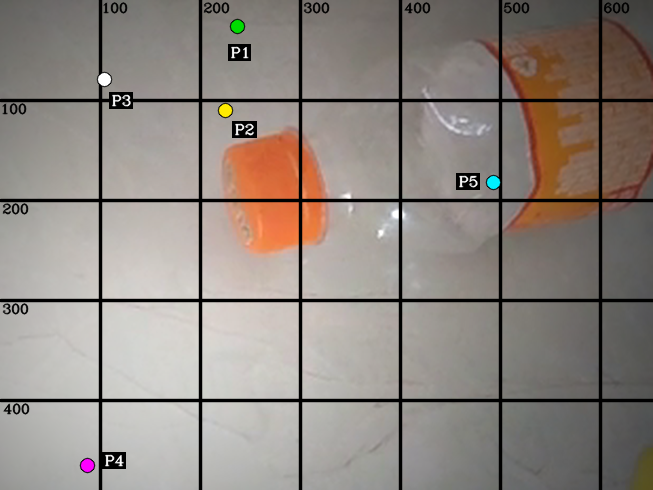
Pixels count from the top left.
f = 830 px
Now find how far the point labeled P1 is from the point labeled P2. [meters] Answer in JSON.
{"answer_m": 0.031}

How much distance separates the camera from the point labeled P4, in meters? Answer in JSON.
{"answer_m": 0.214}

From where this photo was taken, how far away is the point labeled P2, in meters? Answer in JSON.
{"answer_m": 0.255}

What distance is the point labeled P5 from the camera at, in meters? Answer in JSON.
{"answer_m": 0.220}

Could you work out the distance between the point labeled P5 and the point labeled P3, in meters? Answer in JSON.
{"answer_m": 0.118}

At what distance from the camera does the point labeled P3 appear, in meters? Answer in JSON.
{"answer_m": 0.246}

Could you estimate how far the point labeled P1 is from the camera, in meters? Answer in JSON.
{"answer_m": 0.266}

